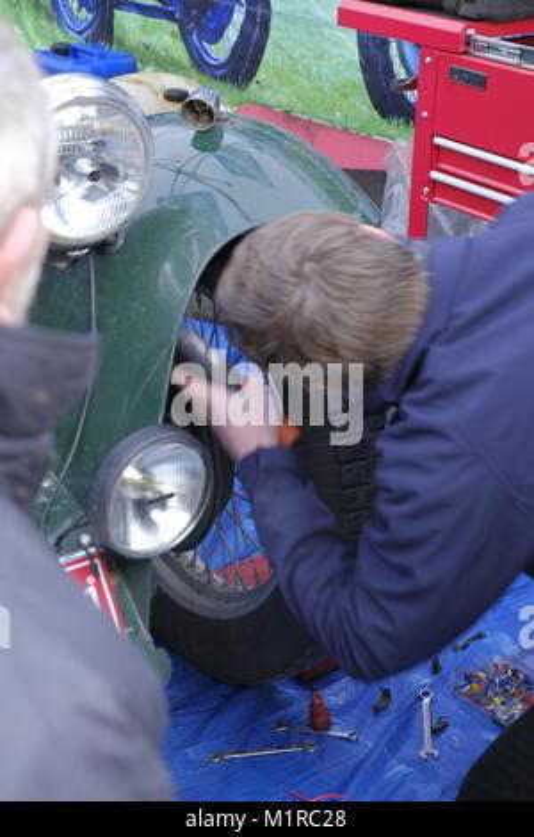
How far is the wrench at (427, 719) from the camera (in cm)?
224.4
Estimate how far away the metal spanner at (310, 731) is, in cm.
230.6
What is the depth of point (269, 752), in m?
2.262
